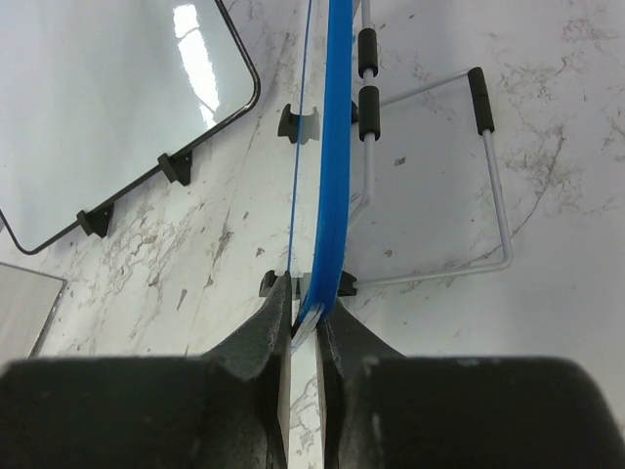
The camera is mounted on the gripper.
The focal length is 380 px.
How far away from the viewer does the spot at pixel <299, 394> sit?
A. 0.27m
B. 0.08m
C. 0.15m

A. 0.27m

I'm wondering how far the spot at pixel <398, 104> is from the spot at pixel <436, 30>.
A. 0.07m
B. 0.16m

A. 0.07m

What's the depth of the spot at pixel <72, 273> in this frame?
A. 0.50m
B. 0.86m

A. 0.50m

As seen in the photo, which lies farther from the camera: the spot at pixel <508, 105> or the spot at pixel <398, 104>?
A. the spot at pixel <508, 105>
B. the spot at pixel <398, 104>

B. the spot at pixel <398, 104>

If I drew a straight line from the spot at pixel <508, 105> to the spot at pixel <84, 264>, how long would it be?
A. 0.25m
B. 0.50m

B. 0.50m

